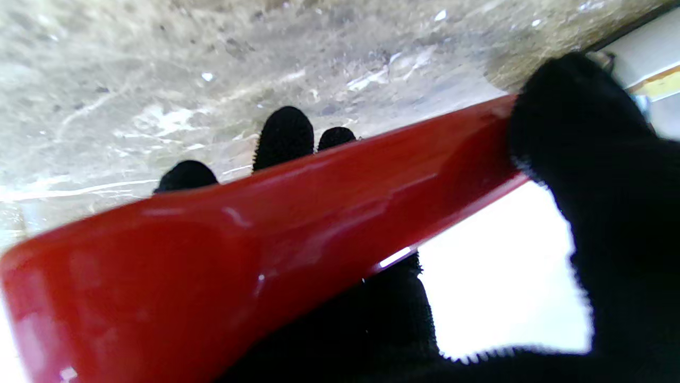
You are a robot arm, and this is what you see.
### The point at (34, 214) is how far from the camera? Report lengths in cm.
about 19.1 centimeters

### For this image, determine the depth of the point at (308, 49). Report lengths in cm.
about 11.2 centimeters

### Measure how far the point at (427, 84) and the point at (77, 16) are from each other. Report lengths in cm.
about 16.7 centimeters

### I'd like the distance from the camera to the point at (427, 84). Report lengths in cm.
about 18.1 centimeters

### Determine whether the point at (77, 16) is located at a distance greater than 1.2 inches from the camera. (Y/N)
Y

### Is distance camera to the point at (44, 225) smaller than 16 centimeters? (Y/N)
N

